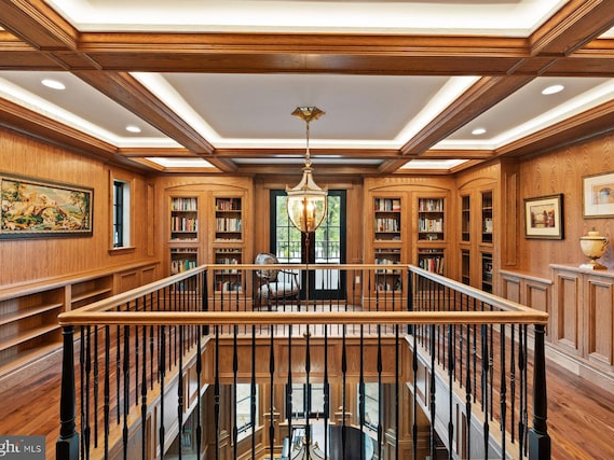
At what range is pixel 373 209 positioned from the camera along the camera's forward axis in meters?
6.29

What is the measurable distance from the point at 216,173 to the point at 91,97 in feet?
9.89

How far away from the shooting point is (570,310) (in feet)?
12.1

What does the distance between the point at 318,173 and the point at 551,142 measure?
3597mm

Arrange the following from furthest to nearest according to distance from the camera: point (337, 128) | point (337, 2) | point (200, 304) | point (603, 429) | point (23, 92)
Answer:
point (200, 304)
point (337, 128)
point (23, 92)
point (603, 429)
point (337, 2)

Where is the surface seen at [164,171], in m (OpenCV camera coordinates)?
(-2.58, -1.06, 6.20)

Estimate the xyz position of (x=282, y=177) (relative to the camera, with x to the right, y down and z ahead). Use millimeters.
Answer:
(-475, -1023, 6531)

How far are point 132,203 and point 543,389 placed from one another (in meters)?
6.08

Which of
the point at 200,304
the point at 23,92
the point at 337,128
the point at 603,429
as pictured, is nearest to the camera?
the point at 603,429

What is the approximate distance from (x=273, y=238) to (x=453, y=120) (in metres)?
4.16

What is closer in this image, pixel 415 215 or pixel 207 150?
pixel 207 150

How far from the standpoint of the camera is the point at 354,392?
608cm

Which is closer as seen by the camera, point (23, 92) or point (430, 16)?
point (430, 16)

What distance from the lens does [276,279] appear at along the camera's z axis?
5.31 metres

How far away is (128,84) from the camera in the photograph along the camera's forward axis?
2689mm

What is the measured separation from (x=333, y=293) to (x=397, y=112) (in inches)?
158

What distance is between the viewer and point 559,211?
4124 millimetres

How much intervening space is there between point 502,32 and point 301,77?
4.69ft

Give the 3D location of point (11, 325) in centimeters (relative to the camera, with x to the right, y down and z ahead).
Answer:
(-314, 102, 367)

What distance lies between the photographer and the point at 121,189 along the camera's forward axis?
19.5 feet

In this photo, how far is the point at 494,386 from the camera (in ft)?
10.7

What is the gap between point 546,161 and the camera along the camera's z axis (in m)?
4.41
